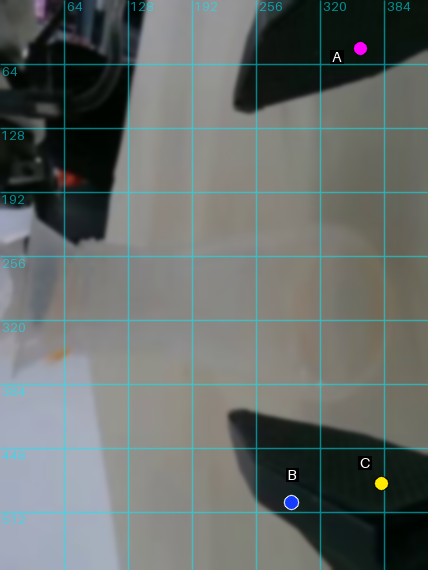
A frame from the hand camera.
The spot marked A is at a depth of 3.0 inches.
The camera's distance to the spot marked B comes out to 2.6 inches.
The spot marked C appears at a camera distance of 2.5 inches.
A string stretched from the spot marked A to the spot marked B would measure 3.0 inches.
